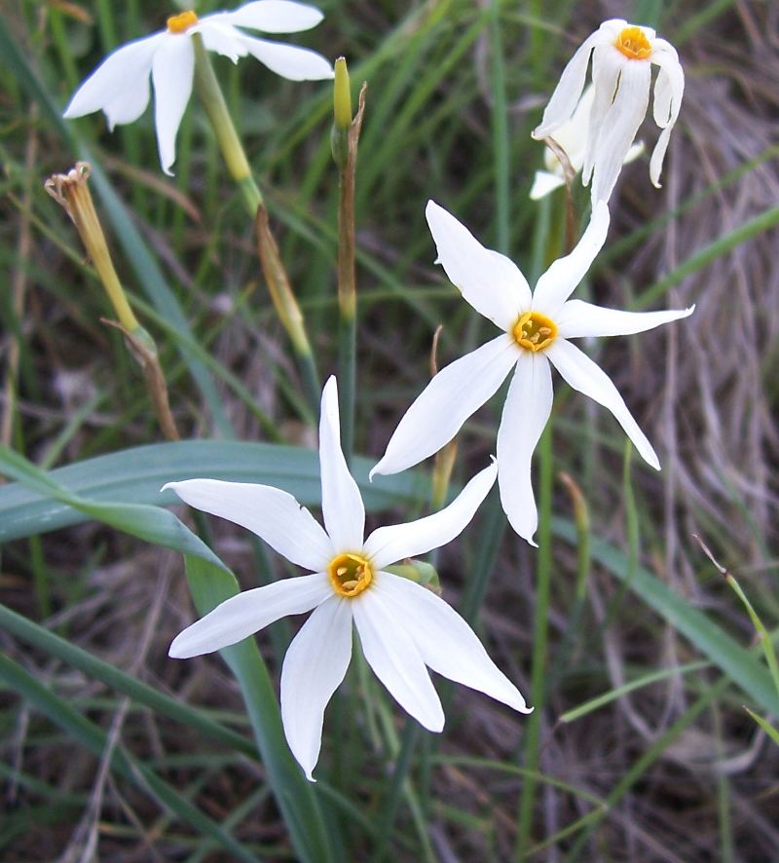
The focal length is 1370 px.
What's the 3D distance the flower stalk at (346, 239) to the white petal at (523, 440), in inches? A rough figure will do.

1

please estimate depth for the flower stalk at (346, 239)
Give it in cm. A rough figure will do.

13

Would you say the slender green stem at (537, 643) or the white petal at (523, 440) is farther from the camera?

slender green stem

